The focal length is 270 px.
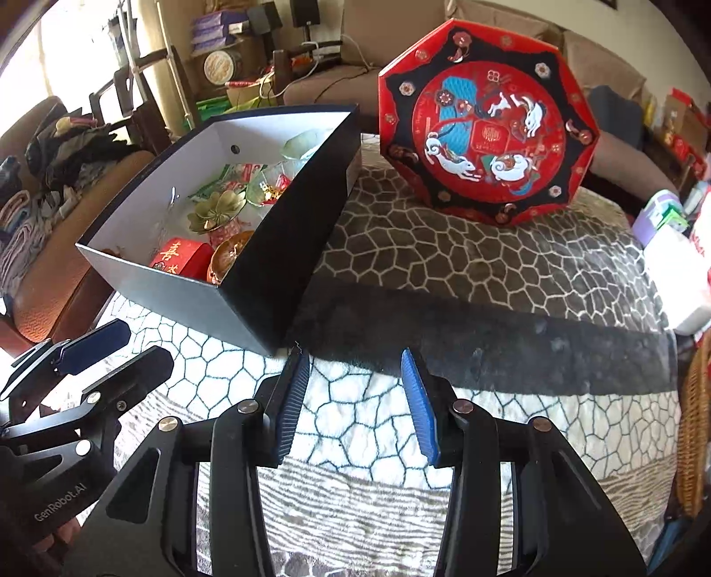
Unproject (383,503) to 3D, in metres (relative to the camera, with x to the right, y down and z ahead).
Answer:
(0.023, 0.171, 0.164)

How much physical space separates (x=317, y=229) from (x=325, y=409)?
0.178 m

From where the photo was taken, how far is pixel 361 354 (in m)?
0.243

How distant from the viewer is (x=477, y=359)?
0.232 m

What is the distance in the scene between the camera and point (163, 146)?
2.206 feet

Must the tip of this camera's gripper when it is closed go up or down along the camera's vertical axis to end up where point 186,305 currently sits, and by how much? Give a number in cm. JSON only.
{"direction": "up", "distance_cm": 2.1}

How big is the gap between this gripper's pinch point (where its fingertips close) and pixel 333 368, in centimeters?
11.6

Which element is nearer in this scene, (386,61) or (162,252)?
(162,252)

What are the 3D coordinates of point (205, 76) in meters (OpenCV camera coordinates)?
(-0.922, -1.310, 1.144)

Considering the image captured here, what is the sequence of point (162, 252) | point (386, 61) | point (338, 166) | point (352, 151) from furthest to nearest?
point (386, 61) → point (352, 151) → point (338, 166) → point (162, 252)

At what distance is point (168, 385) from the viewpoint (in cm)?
22.6

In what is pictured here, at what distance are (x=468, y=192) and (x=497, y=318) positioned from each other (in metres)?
0.159

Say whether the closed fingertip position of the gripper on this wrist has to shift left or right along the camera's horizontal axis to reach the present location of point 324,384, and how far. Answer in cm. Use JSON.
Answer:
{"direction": "left", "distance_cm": 2.7}

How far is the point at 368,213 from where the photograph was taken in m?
0.356

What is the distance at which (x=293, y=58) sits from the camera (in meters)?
0.843

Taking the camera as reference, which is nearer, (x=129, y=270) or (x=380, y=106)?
(x=129, y=270)

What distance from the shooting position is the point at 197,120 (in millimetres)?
976

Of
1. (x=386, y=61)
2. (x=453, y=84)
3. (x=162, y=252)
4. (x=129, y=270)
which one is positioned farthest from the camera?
(x=386, y=61)

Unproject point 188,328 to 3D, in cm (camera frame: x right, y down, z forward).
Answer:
(-18.7, 4.7, 26.7)

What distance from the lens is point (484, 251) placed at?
1.013ft

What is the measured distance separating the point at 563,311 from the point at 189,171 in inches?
22.99

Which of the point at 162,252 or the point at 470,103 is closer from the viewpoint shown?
the point at 470,103

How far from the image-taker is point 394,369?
234 mm

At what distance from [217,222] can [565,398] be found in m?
0.436

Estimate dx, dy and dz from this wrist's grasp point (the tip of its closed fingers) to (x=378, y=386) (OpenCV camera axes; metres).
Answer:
(0.020, 0.050, 0.096)

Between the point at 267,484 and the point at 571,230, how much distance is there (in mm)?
508

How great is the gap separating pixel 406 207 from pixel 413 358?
0.292m
